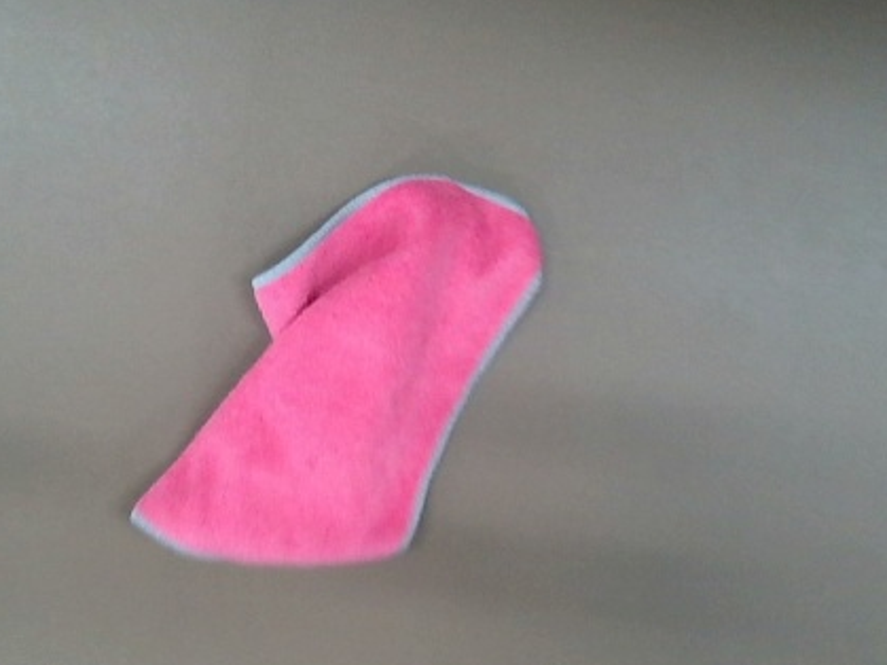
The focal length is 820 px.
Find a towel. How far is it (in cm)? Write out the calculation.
Position in the image: (392, 308)
Endpoints: (253, 562), (455, 180)
Span in pixels = sqrt((455 - 253)^2 + (562 - 180)^2) = 432 px
Real span: about 22.7 cm
Depth = focal length * real span / span in pixels = 820 * 22.7 / 432 = 43.1 cm
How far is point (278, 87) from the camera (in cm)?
41.3
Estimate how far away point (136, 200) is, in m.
0.421
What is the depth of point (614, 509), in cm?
45.8
